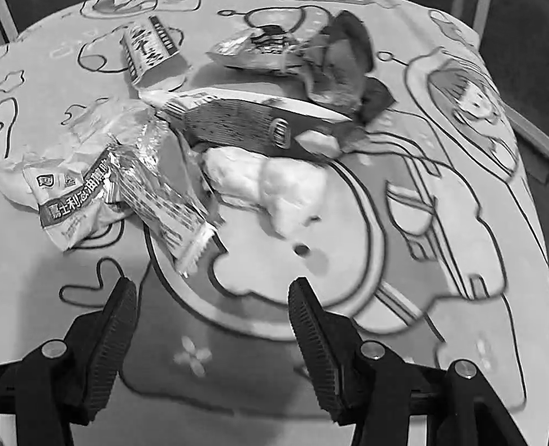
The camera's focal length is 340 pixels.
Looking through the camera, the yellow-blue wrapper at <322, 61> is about 252 mm away.
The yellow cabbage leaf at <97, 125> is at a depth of 263 mm.
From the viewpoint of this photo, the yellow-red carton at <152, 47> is 289 mm away.
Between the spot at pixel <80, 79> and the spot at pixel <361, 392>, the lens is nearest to the spot at pixel <361, 392>.
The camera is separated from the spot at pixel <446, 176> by 248 mm.
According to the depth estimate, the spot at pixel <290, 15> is 429 mm from the camera.
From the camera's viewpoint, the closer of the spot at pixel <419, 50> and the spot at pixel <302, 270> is the spot at pixel <302, 270>.
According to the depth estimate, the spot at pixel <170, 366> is 159 mm from the camera.
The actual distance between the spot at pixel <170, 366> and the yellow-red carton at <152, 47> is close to 291 mm.
